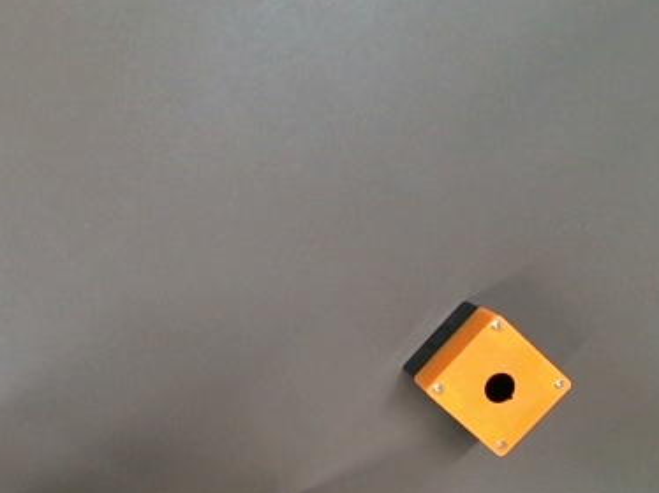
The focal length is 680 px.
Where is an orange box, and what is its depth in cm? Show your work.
Position in the image: (478, 368)
Endpoints: (437, 330), (536, 422)
Apparent size = sqrt((536 - 437)^2 + (422 - 330)^2) = 135 px
Real size: about 9.5 cm
Distance from the camera = focal length * real size / apparent size = 680 * 9.5 / 135 = 47.9 cm
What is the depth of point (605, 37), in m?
0.474
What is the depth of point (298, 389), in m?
0.523
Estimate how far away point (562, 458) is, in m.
0.549
